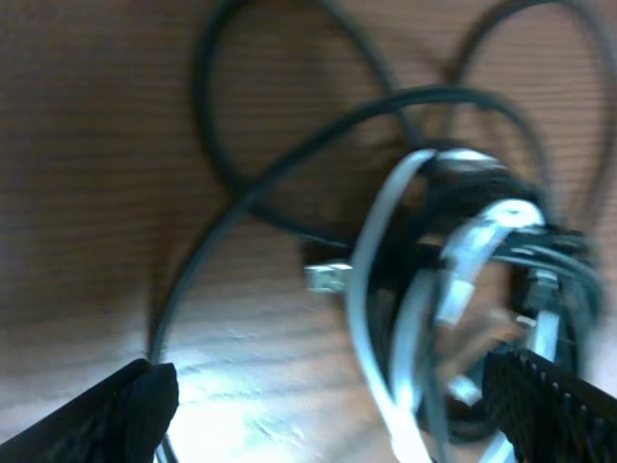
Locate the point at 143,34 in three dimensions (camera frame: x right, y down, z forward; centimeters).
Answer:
(-4.7, -5.6, 12.1)

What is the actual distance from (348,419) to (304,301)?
4.9 cm

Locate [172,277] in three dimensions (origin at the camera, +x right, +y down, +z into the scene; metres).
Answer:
(-0.041, 0.014, 0.128)

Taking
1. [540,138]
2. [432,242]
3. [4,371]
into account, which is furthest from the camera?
[540,138]

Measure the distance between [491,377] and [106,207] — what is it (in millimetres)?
110

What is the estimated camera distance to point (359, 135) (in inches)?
5.72

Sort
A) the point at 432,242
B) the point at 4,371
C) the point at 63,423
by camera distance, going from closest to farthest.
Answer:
1. the point at 63,423
2. the point at 4,371
3. the point at 432,242

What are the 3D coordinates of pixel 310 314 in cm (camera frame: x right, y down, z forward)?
(0.1, 2.8, 14.4)

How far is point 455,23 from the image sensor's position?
15.5 cm

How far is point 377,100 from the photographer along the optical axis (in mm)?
146

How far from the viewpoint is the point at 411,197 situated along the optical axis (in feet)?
0.496

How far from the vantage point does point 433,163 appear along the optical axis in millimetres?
150

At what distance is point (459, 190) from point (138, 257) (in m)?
0.105

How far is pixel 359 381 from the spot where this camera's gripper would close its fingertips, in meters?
0.062

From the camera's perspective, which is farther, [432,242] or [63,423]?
[432,242]

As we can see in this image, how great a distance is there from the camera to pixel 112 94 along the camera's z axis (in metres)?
0.119

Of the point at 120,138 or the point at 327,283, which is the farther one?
the point at 327,283

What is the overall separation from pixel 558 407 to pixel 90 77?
13.4 centimetres

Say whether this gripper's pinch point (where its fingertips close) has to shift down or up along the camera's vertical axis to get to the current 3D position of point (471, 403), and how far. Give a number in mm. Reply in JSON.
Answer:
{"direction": "down", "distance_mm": 37}

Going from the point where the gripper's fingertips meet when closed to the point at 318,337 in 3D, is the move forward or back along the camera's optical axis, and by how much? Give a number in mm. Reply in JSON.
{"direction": "forward", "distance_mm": 50}

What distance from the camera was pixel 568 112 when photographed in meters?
0.178

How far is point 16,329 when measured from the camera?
0.115 meters

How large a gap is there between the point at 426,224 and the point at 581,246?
0.072 meters

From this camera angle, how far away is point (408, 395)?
0.133 metres

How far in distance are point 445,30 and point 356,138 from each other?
0.056 metres

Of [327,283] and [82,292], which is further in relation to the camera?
[327,283]

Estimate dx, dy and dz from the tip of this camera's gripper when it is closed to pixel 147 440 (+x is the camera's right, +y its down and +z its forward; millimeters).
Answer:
(-40, 14, 1)
